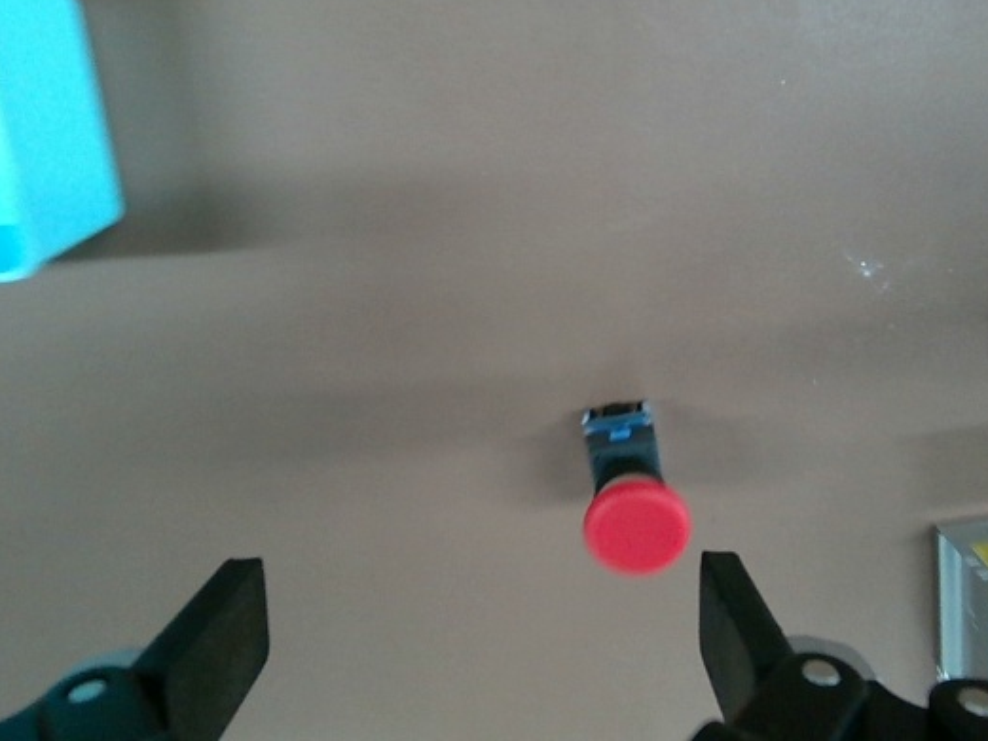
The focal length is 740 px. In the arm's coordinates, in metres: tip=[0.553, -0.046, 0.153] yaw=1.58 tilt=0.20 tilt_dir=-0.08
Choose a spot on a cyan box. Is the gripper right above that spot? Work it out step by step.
Cyan box: pixel (19, 177)
Where the gripper would land: (514, 332)
Gap right in the picture ≈ -0.159 m
Gap up in the picture ≈ 0.078 m
Picture right, in the arm's axes = (cos(yaw), sin(yaw)) = (cos(1.58), sin(1.58)) = (-0.009, 1.000)
Picture up, in the arm's axes = (-sin(yaw), cos(yaw)) = (-1.000, -0.009)
Move = gap right × picture right + gap up × picture up = -0.159 × (-0.009, 1.000) + 0.078 × (-1.000, -0.009) = (-0.077, -0.160) m
Target = tip + move = (0.553, -0.046) + (-0.077, -0.160) = (0.476, -0.206) m
Length of the move = √((-0.077)² + (-0.160)²) = 0.178 m
Lined up (within 0.02 m)? 0.178 ≥ 0.02, so no
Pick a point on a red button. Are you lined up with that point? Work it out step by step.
Red button: pixel (638, 522)
Where the gripper would land: (514, 332)
Gap right in the picture ≈ 0.046 m
Gap up in the picture ≈ -0.048 m
Picture right, in the arm's axes = (cos(yaw), sin(yaw)) = (cos(1.58), sin(1.58)) = (-0.009, 1.000)
Picture up, in the arm's axes = (-sin(yaw), cos(yaw)) = (-1.000, -0.009)
Move = gap right × picture right + gap up × picture up = 0.046 × (-0.009, 1.000) + (-0.048) × (-1.000, -0.009) = (0.048, 0.046) m
Target = tip + move = (0.553, -0.046) + (0.048, 0.046) = (0.601, 0.000) m
Length of the move = √(0.048² + 0.046²) = 0.066 m
Lined up (within 0.02 m)? 0.066 ≥ 0.02, so no
